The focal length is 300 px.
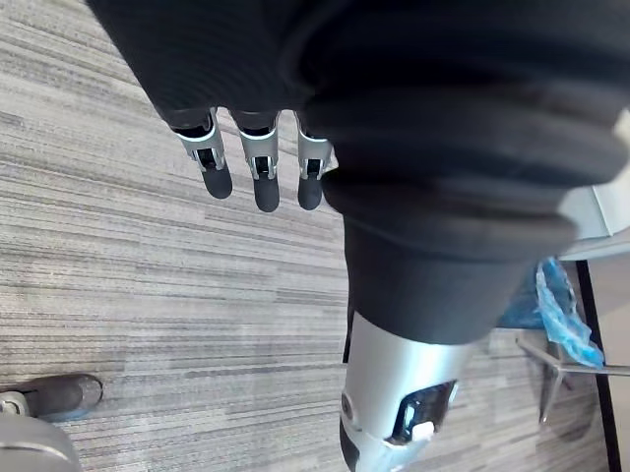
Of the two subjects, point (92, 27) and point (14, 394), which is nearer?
point (14, 394)

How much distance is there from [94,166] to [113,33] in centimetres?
59.4

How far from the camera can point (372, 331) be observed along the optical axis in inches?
3.08

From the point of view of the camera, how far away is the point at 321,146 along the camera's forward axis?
12.4cm

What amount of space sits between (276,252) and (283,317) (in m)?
0.147

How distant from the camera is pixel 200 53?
64 mm

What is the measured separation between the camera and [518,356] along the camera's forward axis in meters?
1.184

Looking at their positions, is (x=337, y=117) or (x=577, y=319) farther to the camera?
(x=577, y=319)

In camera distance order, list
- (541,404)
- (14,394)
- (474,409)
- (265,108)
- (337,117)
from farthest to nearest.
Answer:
1. (541,404)
2. (474,409)
3. (14,394)
4. (265,108)
5. (337,117)

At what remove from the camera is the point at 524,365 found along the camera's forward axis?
3.923ft

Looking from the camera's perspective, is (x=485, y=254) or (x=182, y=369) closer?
(x=485, y=254)

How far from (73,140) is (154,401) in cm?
47.4

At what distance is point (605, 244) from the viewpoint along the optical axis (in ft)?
3.528

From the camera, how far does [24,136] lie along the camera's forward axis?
48.2 centimetres

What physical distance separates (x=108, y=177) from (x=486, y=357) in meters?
1.215

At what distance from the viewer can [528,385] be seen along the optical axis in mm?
1176

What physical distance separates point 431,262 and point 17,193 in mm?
653

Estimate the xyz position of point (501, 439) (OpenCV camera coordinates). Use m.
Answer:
(0.600, 0.655, 1.007)

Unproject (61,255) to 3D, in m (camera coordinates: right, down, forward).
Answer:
(-0.425, 0.016, 0.485)

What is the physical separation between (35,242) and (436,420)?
62.3cm

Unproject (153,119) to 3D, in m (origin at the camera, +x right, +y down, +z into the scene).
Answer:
(-0.337, -0.248, 0.592)

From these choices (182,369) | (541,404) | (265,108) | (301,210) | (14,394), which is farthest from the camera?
(541,404)

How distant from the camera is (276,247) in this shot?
685 millimetres
